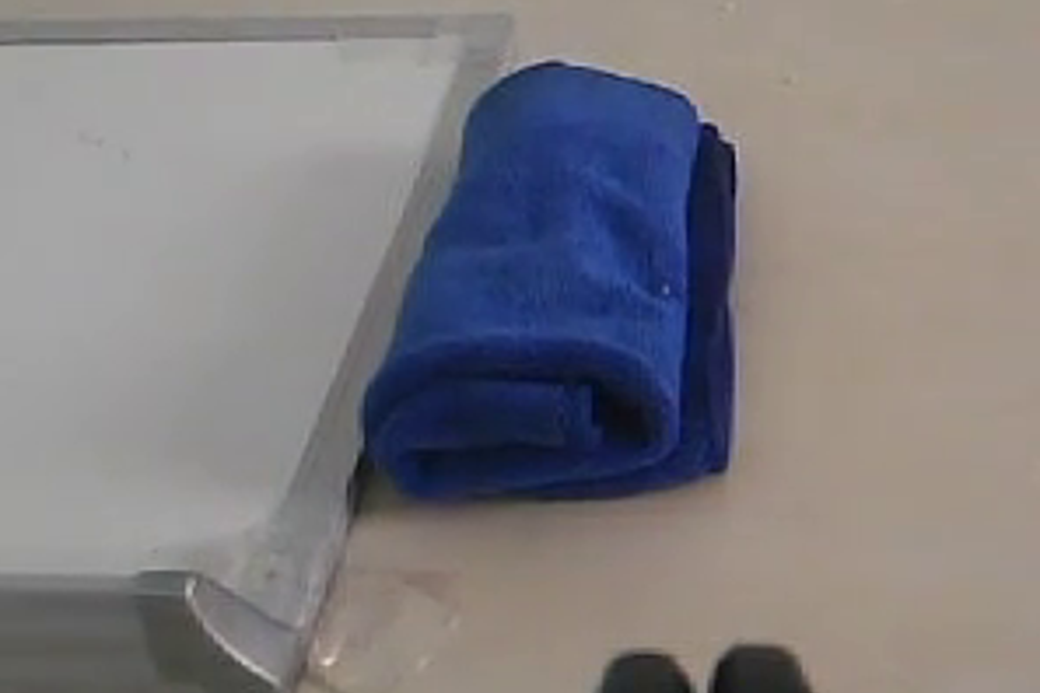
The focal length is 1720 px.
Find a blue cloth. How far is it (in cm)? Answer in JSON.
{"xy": [558, 365], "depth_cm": 38.1}
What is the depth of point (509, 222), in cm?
42.7
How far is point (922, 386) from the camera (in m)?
0.420
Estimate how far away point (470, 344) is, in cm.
38.1
